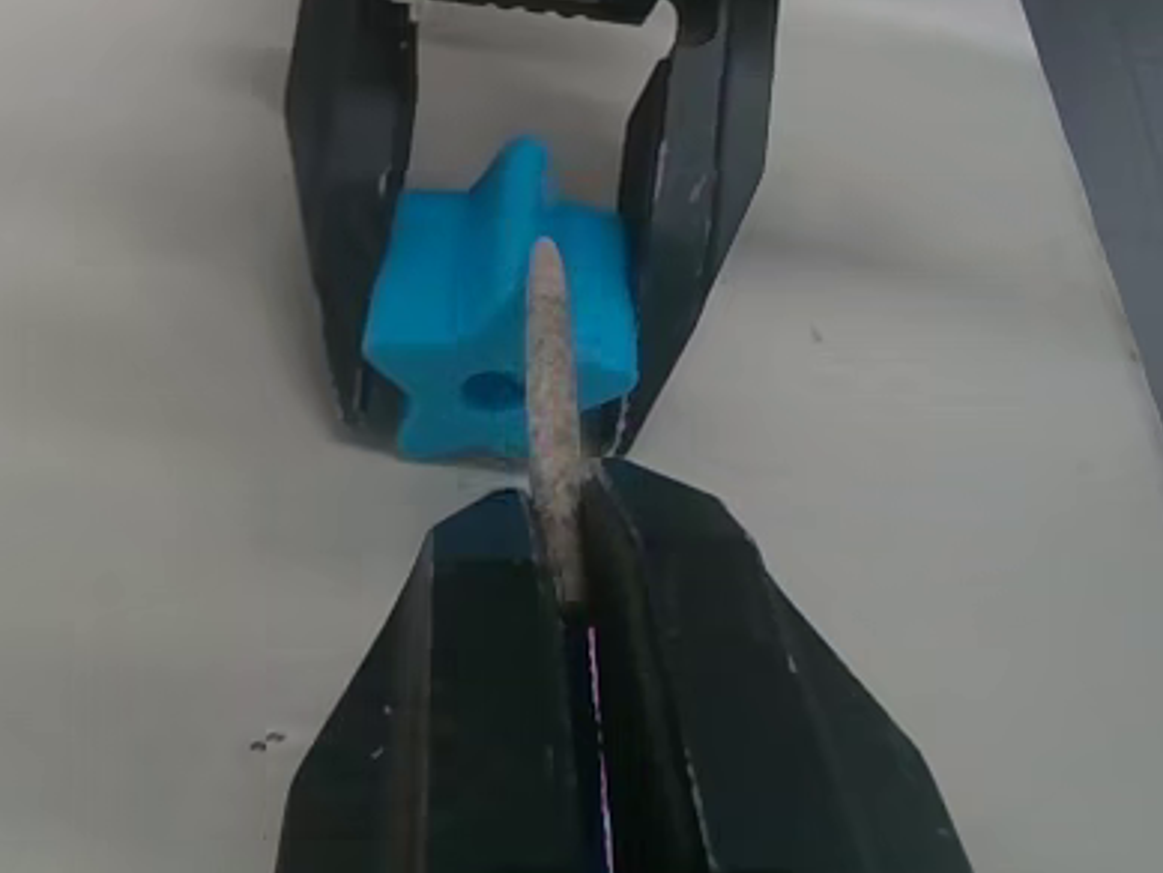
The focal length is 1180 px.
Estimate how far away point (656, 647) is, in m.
0.067
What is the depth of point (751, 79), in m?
0.157
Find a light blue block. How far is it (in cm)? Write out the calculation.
Position in the image: (446, 303)
Opposite edges: (365, 354), (626, 258)
Size in the image = sqrt((626 - 365)^2 + (354 - 258)^2) = 278 px
True size ≈ 3.7 cm
Distance from the camera = focal length * true size / size in the image = 1180 * 3.7 / 278 = 15.7 cm
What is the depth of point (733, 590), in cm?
7.2
